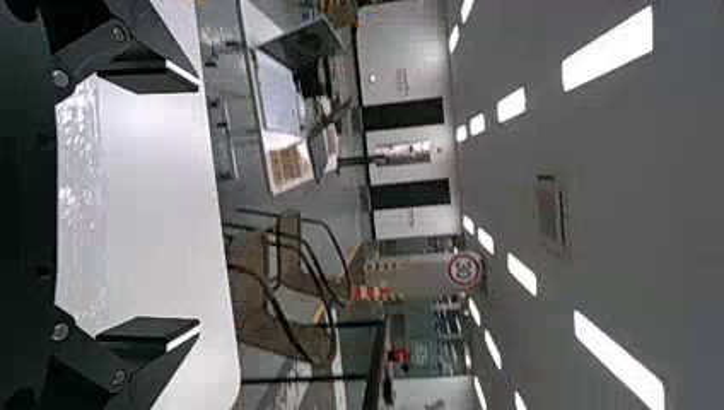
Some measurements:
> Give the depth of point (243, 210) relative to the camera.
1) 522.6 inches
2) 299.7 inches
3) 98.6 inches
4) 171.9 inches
3
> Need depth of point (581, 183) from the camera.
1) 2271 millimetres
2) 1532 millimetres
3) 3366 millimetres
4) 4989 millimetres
3
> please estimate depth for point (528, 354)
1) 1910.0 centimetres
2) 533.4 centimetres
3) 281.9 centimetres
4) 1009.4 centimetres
2
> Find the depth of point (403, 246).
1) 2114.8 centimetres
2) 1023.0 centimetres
2
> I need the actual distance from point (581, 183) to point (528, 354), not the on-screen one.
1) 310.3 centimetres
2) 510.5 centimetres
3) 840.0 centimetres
1
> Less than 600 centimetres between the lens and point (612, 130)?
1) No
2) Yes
2
